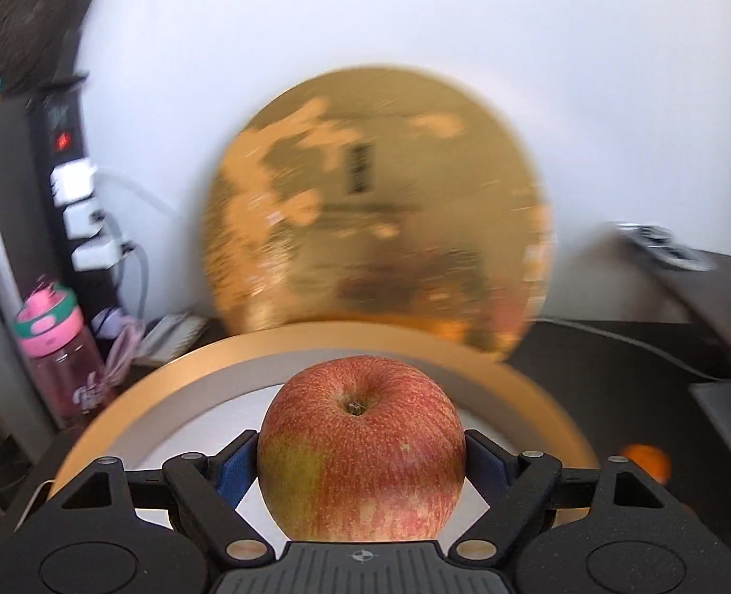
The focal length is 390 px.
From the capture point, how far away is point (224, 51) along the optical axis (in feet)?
1.28

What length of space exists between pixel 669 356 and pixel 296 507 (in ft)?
1.74

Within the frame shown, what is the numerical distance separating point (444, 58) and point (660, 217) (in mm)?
353

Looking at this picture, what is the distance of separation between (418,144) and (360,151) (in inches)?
2.21

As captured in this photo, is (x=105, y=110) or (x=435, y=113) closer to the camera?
(x=435, y=113)

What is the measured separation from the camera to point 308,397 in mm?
117

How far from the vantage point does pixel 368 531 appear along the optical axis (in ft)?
0.31

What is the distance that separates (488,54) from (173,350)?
0.53 metres

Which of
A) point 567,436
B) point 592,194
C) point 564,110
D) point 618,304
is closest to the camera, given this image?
point 567,436

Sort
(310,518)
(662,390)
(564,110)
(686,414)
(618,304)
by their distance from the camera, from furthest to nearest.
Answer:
1. (618,304)
2. (564,110)
3. (662,390)
4. (686,414)
5. (310,518)

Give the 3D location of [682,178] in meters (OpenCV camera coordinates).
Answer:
(0.435, -0.181, 0.393)

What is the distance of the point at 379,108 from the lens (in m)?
0.36

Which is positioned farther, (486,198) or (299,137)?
(299,137)

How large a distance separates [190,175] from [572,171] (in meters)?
0.48

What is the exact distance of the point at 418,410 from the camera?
0.11m

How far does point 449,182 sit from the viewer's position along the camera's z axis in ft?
1.15

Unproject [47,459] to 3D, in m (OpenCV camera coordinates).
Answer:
(-0.354, 0.166, 0.296)

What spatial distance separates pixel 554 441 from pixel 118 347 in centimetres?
49.0

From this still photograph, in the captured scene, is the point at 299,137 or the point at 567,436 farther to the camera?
the point at 299,137

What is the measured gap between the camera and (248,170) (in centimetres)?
39.7

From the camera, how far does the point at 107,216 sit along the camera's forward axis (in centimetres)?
49.3

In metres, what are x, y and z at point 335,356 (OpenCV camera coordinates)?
(-0.029, 0.056, 0.369)

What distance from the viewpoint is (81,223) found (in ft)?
1.27
